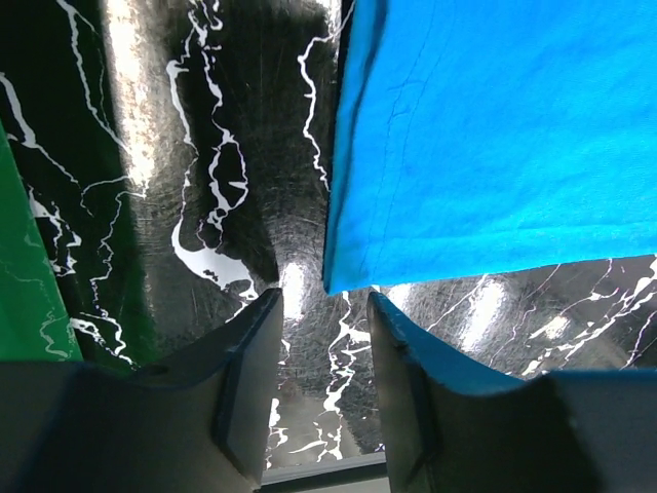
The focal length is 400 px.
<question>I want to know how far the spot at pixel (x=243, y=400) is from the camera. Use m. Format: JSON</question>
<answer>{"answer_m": 0.084}</answer>
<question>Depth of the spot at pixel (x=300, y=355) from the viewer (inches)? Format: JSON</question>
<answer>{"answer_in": 7.3}</answer>
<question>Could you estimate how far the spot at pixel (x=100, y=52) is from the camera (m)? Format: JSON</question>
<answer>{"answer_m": 0.095}</answer>
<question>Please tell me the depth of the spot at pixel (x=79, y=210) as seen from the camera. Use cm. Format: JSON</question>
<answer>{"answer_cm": 11.9}</answer>
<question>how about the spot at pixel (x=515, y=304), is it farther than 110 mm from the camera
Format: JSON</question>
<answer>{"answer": true}</answer>
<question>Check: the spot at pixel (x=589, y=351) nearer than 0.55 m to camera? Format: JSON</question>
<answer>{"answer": true}</answer>
